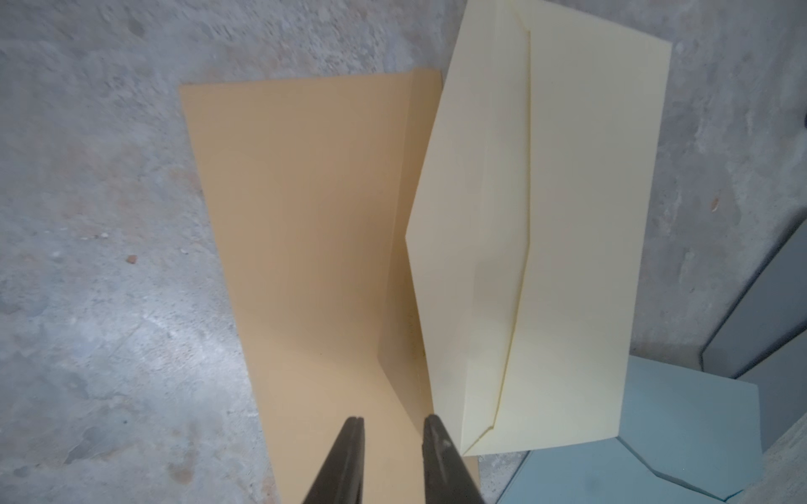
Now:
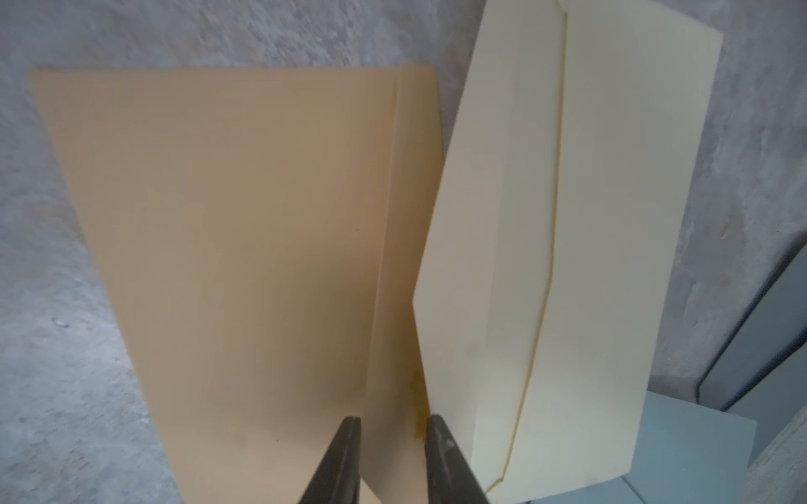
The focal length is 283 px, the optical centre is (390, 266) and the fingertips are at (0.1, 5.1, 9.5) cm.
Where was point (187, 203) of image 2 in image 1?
[266, 171]
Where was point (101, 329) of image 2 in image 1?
[208, 257]
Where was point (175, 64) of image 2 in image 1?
[261, 77]
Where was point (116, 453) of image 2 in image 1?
[210, 350]
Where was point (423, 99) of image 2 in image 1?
[431, 95]
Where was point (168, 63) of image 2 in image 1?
[257, 77]
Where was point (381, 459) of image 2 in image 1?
[403, 380]
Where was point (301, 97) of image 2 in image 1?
[343, 96]
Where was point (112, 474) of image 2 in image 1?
[207, 366]
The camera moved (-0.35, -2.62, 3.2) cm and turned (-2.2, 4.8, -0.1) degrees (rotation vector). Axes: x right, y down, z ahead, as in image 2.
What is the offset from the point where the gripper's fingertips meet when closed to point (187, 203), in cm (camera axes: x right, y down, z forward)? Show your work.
In image 1: (266, 171)
Lens distortion: small, but non-square pixels can throw off triangulation
Depth by eye ~ 8.6 cm
Right of the camera = (x - centre x) * depth / focal length = (187 - 390) * 8.6 / 283 = -6.2 cm
Down from the camera = (y - centre y) * depth / focal length = (203 - 266) * 8.6 / 283 = -1.9 cm
From the fingertips = (right, down, depth) - fingertips = (-6.2, -1.9, 8.6) - (0.1, 5.1, 9.5) = (-6.3, -7.0, -0.9) cm
Would the fingertips close on that exact spot? no
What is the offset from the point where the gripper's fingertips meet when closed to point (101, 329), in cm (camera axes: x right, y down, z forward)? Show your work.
In image 1: (208, 257)
Lens distortion: small
Without the rotation = (208, 257) rotated by (2.2, -4.8, 0.1) degrees = (172, 245)
Disparity in y = 245 - 329 = -84 px
Pixels from centre = 245 - 266 = -21 px
Depth = (focal length * move down - pixels from centre * move ahead) / disparity = (283 * (-2.62) - (-21) * 3.2) / (-84) = (-741.46 - (-67.2)) / (-84) = -674.26 / (-84) = 8.0 cm
Right of the camera ~ -8.2 cm
Down from the camera ~ 1.6 cm
From the fingertips = (right, down, depth) - fingertips = (-8.2, 1.6, 8.0) - (0.1, 5.1, 9.5) = (-8.3, -3.5, -1.5) cm
Would the fingertips close on that exact spot? no
